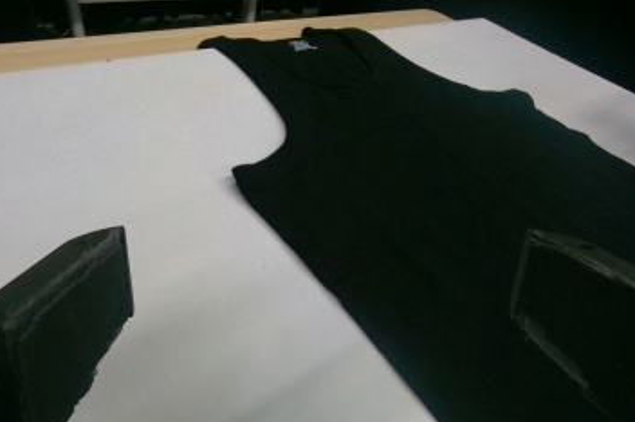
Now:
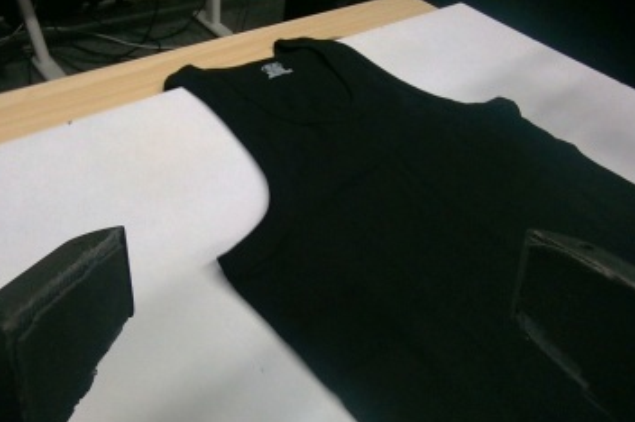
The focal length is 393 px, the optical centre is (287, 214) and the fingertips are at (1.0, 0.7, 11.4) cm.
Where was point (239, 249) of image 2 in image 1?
[254, 169]
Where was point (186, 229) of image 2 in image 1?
[206, 150]
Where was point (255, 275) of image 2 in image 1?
[266, 189]
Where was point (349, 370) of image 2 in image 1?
[348, 276]
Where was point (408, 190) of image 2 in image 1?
[419, 147]
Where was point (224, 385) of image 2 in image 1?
[230, 277]
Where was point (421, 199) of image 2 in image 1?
[431, 155]
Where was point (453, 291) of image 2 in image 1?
[457, 230]
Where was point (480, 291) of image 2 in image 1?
[484, 234]
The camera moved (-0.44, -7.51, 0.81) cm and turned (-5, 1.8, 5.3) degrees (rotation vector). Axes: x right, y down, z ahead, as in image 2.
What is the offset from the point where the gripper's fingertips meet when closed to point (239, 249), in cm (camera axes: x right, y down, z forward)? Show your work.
In image 1: (254, 169)
Lens distortion: small
Without the rotation = (254, 169) rotated by (5, -1.8, -5.3) degrees = (235, 138)
Disparity in y = 138 - 249 = -111 px
Pixels from centre = 138 - 214 = -76 px
Depth = (focal length · move down - pixels from centre · move ahead) / disparity = (393 · (-7.51) - (-76) · 0.81) / (-111) = (-2951.43 - (-61.56)) / (-111) = -2889.87 / (-111) = 26.0 cm
Right of the camera = (x - centre x) · depth / focal length = (239 - 287) · 26.0 / 393 = -3.2 cm
Down from the camera = (y - centre y) · depth / focal length = (249 - 214) · 26.0 / 393 = 2.3 cm
From the fingertips = (right, down, depth) - fingertips = (-3.2, 2.3, 26.0) - (1.0, 0.7, 11.4) = (-4.2, 1.6, 14.6) cm
Would closing now pinch that exact spot? no
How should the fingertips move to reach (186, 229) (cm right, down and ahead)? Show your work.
In image 1: (206, 150)
Lens distortion: small
Without the rotation = (206, 150) rotated by (5, -1.8, -5.3) degrees = (184, 122)
Disparity in y = 122 - 229 = -107 px
Pixels from centre = 122 - 214 = -92 px
Depth = (focal length · move down - pixels from centre · move ahead) / disparity = (393 · (-7.51) - (-92) · 0.81) / (-107) = (-2951.43 - (-74.52)) / (-107) = -2876.91 / (-107) = 26.9 cm
Right of the camera = (x - centre x) · depth / focal length = (186 - 287) · 26.9 / 393 = -6.9 cm
Down from the camera = (y - centre y) · depth / focal length = (229 - 214) · 26.9 / 393 = 1.0 cm
From the fingertips = (right, down, depth) - fingertips = (-6.9, 1.0, 26.9) - (1.0, 0.7, 11.4) = (-7.9, 0.3, 15.5) cm
Would closing now pinch that exact spot? no
